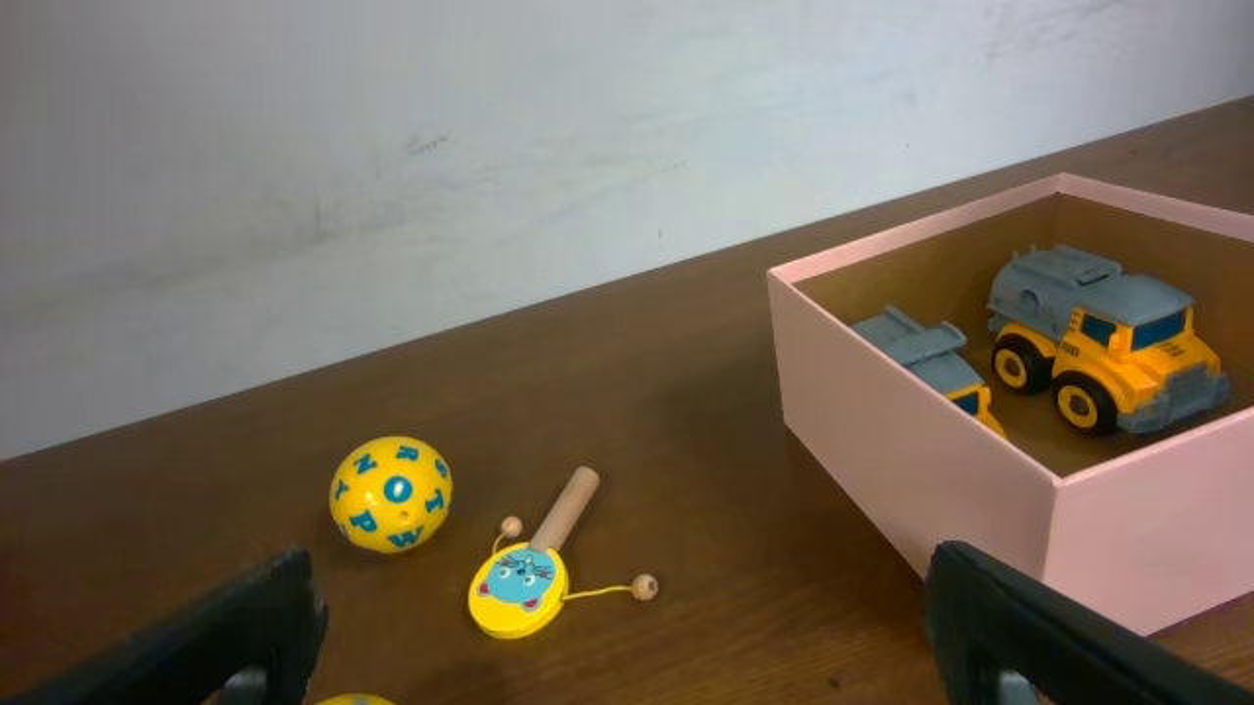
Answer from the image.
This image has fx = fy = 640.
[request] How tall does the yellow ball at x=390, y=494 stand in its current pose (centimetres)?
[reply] 6.5 cm
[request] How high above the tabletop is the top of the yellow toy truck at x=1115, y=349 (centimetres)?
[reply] 7.4 cm
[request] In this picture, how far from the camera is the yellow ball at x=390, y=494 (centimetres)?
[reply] 32.8 cm
